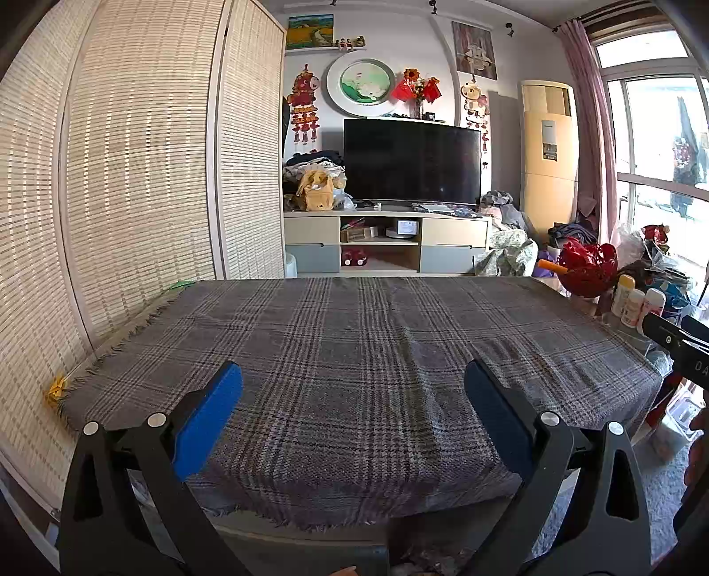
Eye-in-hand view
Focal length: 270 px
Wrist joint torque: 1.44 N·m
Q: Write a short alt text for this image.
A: A gripper's two jaws in front of a cloth-covered table in a cluttered living room.
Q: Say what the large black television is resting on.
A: The television is on a low cabinet with drawers and open shelves.
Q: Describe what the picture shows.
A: A gripper faces a table draped in grey plaid cloth, with a woven folding screen on the left, a television and festive wall decorations behind, and a bright window and assorted clutter on the right.
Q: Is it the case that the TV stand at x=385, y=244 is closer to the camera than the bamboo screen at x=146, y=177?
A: No.
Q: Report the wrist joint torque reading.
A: 1.44 N·m
